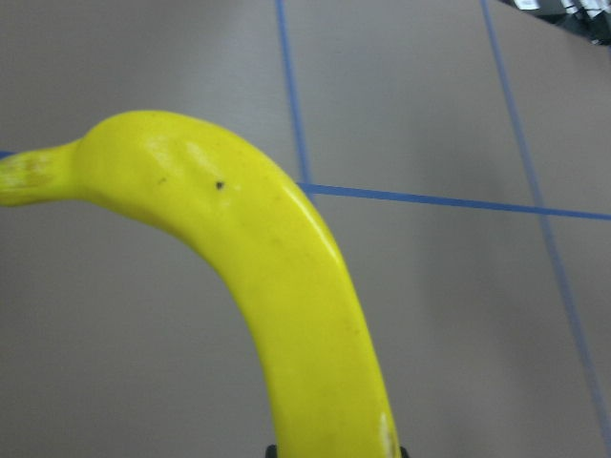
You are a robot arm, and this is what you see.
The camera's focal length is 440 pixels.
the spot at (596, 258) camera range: 74.0 centimetres.
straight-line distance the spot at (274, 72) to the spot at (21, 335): 35.4 centimetres.
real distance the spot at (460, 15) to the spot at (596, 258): 46.4 centimetres.
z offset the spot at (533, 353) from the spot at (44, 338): 26.9 centimetres.
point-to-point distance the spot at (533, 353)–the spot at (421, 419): 22.1 centimetres.
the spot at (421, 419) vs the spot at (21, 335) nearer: The spot at (21, 335).
